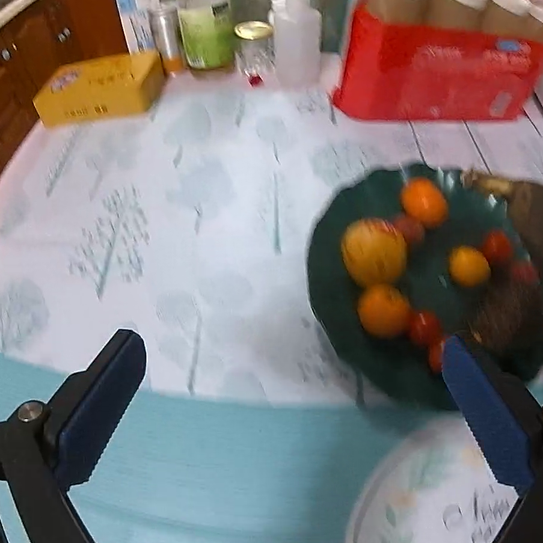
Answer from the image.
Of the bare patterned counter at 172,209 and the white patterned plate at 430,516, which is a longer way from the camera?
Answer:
the bare patterned counter
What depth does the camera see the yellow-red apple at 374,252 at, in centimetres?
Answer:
26.9 centimetres
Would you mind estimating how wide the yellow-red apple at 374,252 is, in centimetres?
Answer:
5.2 centimetres
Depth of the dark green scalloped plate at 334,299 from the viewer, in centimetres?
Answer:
28.0 centimetres
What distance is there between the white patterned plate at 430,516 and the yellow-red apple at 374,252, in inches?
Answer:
8.2 inches
